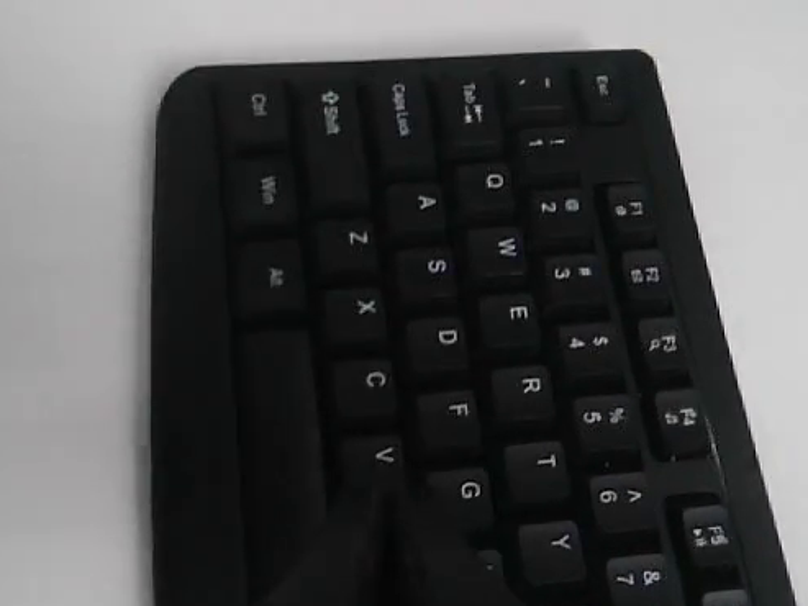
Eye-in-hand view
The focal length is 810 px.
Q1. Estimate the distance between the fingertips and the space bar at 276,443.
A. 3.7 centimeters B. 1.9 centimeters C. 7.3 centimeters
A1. C.

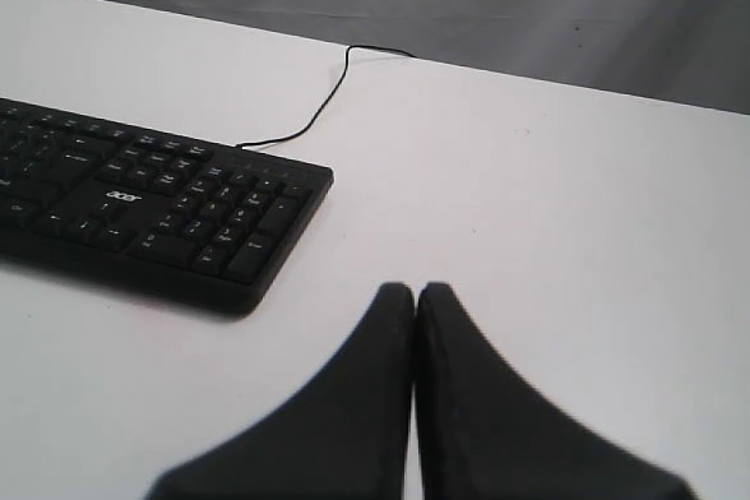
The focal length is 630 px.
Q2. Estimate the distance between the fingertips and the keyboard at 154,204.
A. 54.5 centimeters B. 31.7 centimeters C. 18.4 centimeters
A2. B.

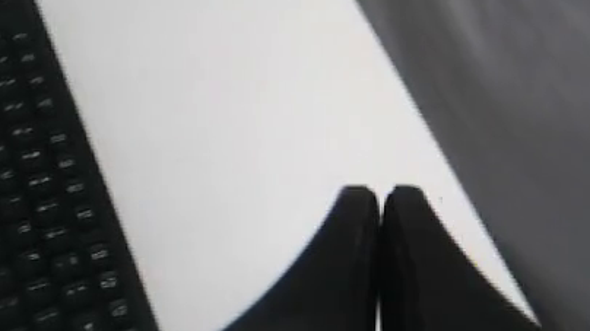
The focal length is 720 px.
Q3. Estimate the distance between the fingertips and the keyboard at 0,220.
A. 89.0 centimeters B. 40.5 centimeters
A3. B.

